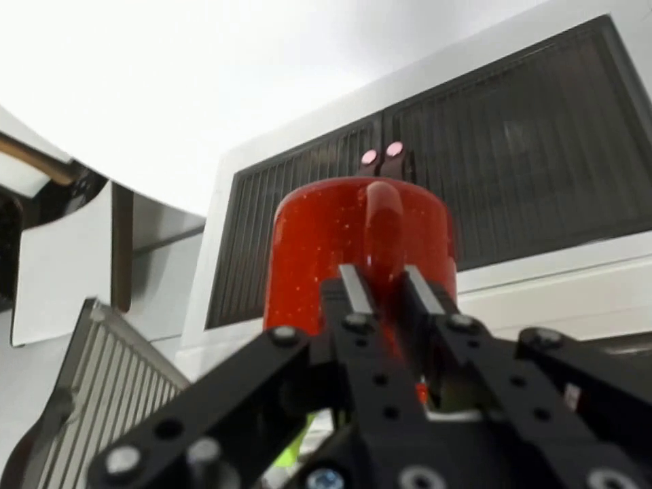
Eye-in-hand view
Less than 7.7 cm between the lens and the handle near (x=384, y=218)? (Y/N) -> N
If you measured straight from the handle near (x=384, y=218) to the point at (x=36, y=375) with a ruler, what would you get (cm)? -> roughly 130.5 cm
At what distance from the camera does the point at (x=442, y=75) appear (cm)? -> roughly 48.2 cm
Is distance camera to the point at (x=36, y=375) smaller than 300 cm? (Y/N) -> Y
